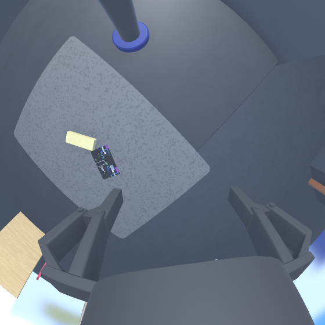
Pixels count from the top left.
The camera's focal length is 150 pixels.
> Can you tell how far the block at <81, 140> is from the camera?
339mm
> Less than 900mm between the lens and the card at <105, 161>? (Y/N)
Y
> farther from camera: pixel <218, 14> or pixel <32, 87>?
pixel <32, 87>
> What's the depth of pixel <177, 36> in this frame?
277mm
